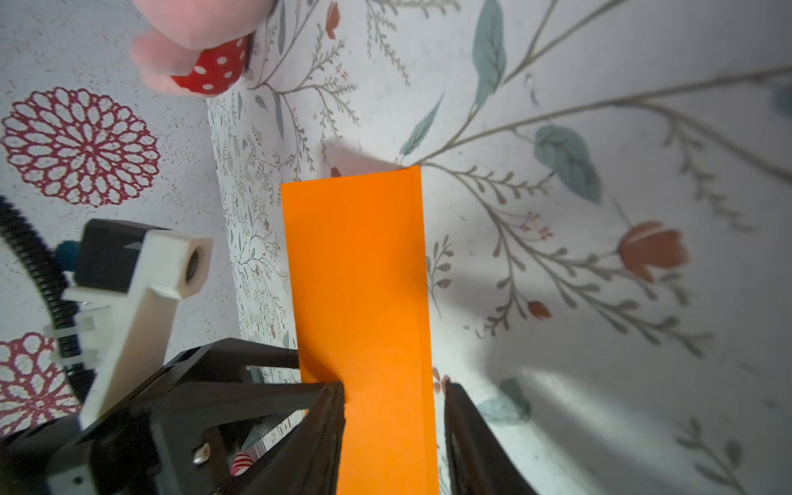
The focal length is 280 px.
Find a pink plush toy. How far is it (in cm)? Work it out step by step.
Position in the image: (191, 54)
Endpoints: (130, 48), (249, 48)
Span in the image = 249 - 130 = 119 px
Physical span ≈ 8.6 cm
Distance = focal length * physical span / span in the image = 280 * 8.6 / 119 = 20.2 cm
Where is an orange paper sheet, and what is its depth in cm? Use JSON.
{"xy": [353, 219], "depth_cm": 12.2}
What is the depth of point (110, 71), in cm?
44.9
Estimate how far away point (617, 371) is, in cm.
7.0
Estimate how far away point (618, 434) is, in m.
0.07
